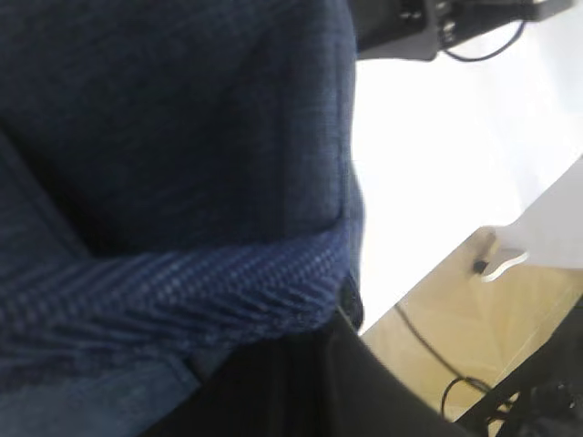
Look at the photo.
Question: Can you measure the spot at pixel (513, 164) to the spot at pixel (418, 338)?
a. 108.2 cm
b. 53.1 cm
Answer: a

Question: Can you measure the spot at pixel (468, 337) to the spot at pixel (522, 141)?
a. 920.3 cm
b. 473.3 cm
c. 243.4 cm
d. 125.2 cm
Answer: d

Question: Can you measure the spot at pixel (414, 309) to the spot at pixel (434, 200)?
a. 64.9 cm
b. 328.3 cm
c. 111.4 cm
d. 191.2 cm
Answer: c

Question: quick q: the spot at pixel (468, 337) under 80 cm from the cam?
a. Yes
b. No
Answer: b

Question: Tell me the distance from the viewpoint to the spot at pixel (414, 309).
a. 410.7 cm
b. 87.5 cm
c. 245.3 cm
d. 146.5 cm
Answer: d

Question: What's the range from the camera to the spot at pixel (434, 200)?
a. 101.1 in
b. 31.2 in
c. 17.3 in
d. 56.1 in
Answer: c

